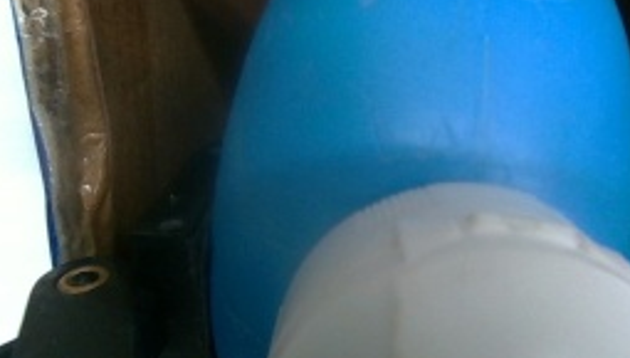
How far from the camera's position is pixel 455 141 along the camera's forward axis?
0.201ft

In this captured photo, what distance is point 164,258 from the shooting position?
7.5 cm

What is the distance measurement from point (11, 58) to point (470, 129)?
0.699 feet

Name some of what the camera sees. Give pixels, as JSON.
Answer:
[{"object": "blue bottle", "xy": [443, 62]}, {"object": "white cap", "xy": [478, 324]}]

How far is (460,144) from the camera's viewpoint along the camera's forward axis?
0.201 ft

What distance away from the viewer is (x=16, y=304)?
0.821ft

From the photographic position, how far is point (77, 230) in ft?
0.244

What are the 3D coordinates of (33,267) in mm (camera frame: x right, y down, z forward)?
(-123, 39, 245)

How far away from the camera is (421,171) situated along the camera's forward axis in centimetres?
6.2

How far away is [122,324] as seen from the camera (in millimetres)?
64

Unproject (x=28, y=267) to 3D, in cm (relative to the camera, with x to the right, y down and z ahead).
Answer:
(-12.5, 3.9, 24.5)

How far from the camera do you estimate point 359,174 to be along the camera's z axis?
0.064 metres
